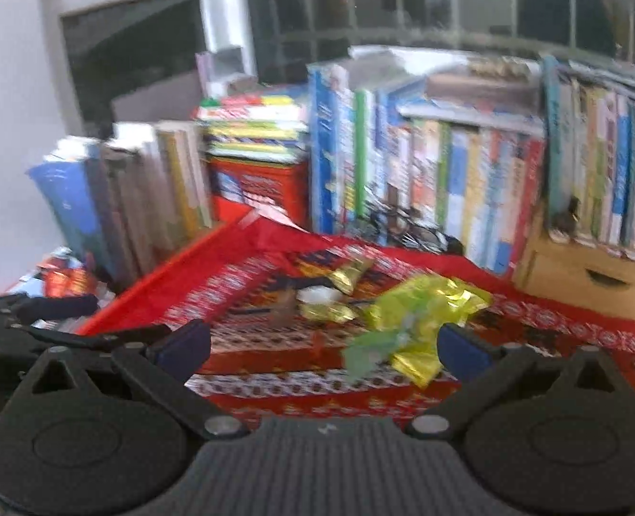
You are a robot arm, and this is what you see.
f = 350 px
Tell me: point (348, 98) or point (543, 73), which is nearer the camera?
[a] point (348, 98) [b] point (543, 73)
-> b
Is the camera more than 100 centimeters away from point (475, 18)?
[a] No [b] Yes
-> a
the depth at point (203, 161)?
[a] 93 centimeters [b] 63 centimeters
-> b
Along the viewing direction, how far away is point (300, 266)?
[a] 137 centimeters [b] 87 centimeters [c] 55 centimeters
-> c
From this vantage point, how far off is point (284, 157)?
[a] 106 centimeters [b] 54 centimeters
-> b
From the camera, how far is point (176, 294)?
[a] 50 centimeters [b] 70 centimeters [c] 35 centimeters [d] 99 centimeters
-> a
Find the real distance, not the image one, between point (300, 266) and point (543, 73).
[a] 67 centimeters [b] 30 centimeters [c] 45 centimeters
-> c
